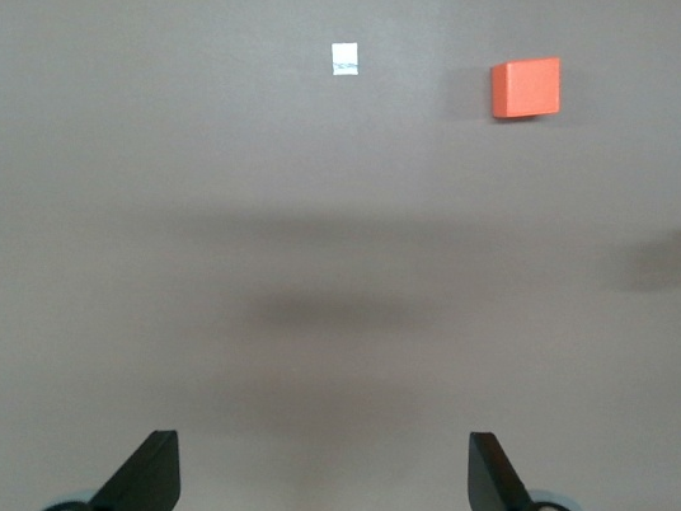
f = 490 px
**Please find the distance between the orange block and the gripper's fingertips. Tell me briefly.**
Roughly 15.6 inches.

